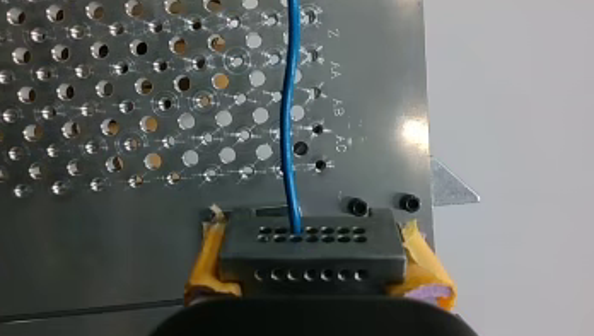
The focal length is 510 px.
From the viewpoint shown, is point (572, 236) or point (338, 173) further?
point (572, 236)

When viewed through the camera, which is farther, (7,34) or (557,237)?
(557,237)

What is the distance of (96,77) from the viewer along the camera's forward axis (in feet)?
0.893

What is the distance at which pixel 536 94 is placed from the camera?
305 mm

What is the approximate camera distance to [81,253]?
0.923 ft

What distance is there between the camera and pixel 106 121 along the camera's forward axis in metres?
0.274

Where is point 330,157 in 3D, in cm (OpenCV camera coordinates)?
(1.8, -0.6, 28.4)

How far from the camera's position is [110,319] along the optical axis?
286 millimetres

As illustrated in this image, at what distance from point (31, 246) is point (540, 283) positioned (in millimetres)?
305

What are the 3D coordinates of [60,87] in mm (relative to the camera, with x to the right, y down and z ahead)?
(-124, -42, 272)

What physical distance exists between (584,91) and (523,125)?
42mm

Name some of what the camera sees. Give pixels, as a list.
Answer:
- black connector (311, 241)
- blue cable (289, 81)

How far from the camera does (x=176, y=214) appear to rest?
28.2 cm

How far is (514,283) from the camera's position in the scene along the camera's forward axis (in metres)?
0.328

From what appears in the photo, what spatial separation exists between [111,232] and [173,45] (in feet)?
0.349

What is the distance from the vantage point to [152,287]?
0.937 feet

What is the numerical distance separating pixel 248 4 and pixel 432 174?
0.468ft
